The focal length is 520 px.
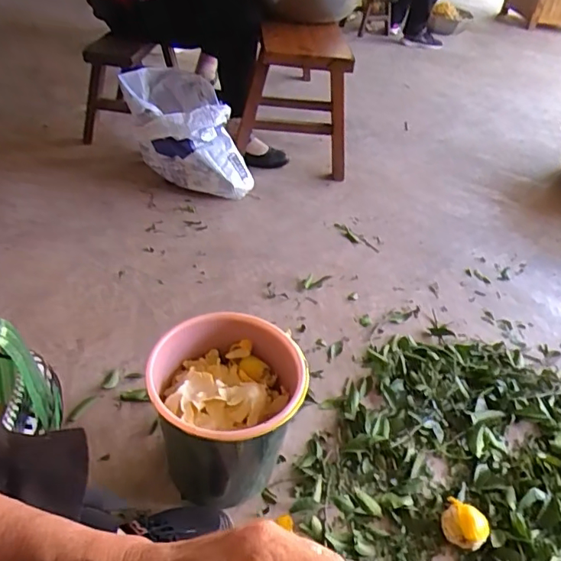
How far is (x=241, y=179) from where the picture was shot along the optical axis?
1.45 m

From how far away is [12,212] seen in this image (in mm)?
1319

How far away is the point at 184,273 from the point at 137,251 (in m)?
0.14

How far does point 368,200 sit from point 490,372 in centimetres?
69.2

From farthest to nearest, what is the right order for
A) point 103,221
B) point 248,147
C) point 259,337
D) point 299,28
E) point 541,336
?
point 248,147
point 299,28
point 103,221
point 541,336
point 259,337

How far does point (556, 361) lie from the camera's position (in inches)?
44.86

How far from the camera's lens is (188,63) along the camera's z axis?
2027 mm

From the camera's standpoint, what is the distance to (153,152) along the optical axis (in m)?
1.40

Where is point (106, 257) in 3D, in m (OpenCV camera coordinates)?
(-0.415, -0.056, 1.243)

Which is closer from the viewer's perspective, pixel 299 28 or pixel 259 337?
pixel 259 337

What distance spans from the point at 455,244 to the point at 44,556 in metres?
1.36

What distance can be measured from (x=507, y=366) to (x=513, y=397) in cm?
9.5

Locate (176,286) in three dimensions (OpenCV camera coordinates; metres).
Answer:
(-0.237, 0.015, 1.190)

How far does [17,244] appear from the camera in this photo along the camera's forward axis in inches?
48.36

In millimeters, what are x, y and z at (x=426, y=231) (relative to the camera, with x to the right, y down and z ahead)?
(422, -140, 1500)

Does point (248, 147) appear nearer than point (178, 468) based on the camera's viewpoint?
No

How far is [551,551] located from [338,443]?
35.9 cm

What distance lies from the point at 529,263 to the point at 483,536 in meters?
0.85

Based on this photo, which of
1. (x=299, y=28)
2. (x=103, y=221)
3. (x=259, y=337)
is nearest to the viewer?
(x=259, y=337)

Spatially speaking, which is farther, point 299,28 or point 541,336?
point 299,28

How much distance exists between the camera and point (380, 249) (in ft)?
4.57

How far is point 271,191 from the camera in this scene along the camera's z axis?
1546 mm

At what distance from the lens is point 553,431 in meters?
0.99
